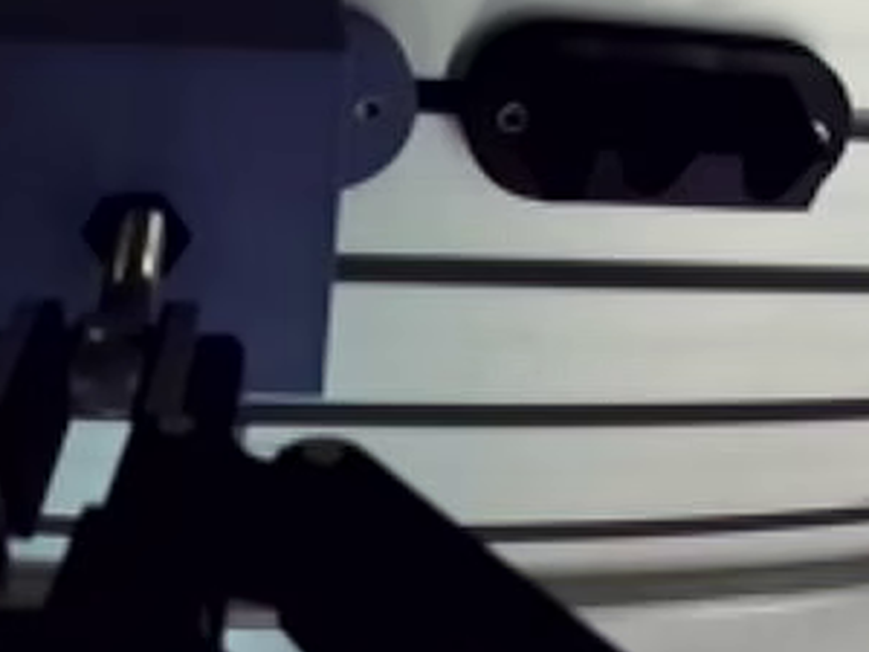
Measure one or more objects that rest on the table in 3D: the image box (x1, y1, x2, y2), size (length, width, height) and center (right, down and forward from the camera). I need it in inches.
- black plastic part: [458, 17, 852, 209], [3.9, 1.5, 1.5], [2.3, -1.9, 10.1] in

